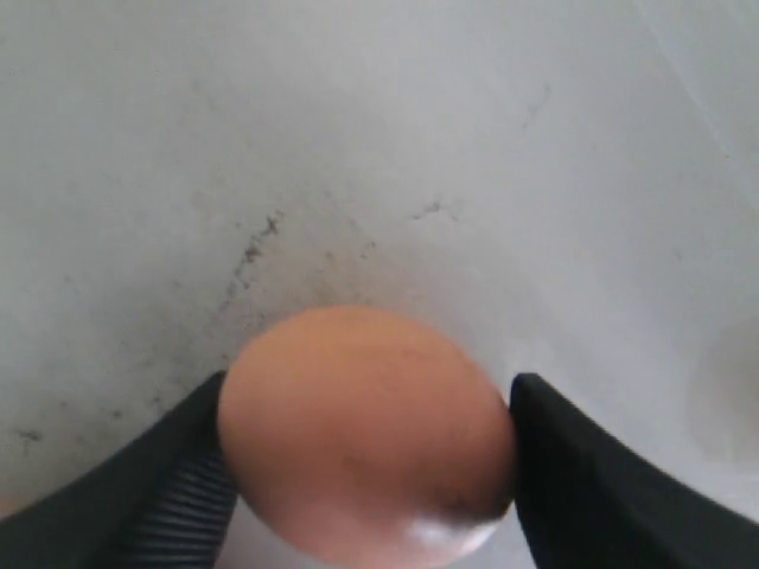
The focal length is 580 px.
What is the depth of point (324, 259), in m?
0.12
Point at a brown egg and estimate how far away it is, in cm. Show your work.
Pixel: (368, 438)
Endpoints: (221, 438), (514, 438)
Span in pixels = 514 - 221 = 293 px
Physical span ≈ 4.8 cm
Distance from the camera = focal length · physical span / span in pixels = 580 · 4.8 / 293 = 9.5 cm
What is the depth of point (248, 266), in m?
0.12
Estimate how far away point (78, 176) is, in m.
0.11
